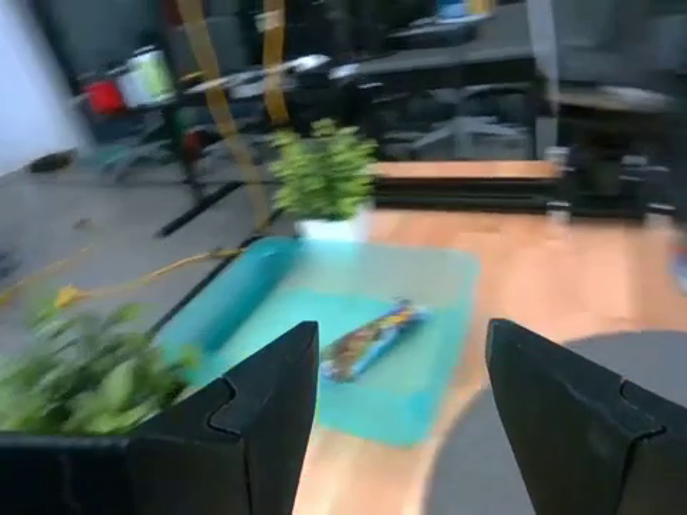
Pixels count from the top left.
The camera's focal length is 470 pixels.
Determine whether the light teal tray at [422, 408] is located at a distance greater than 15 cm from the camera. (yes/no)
Yes

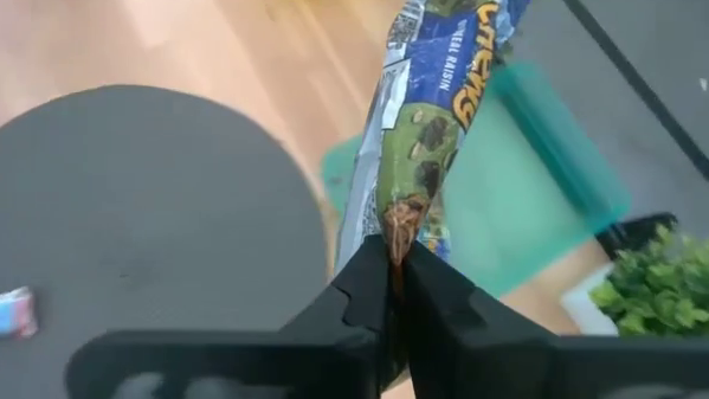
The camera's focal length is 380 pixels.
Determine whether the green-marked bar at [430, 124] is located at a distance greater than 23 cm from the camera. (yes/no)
No

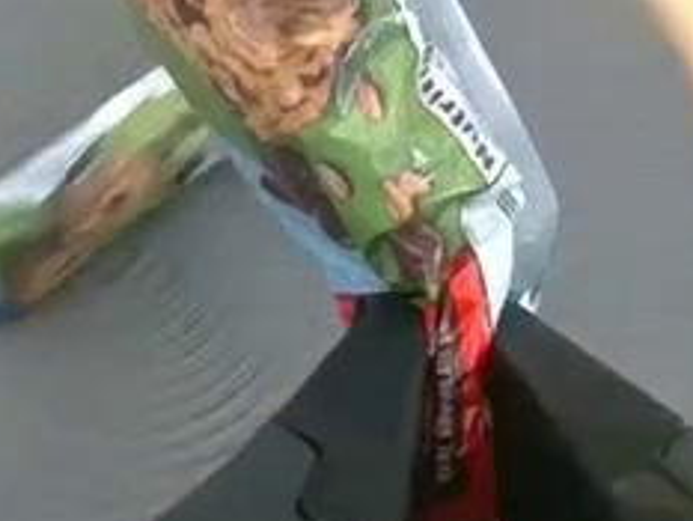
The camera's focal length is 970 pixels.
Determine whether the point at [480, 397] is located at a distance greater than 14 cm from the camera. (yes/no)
No

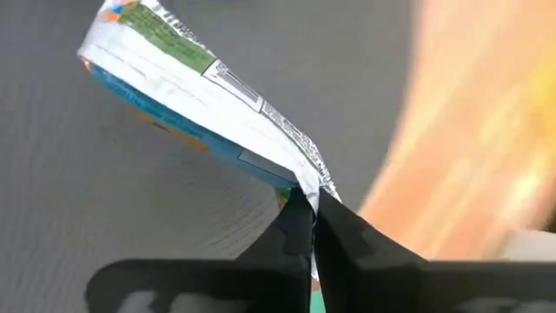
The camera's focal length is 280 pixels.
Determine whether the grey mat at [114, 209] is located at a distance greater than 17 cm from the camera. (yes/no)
No

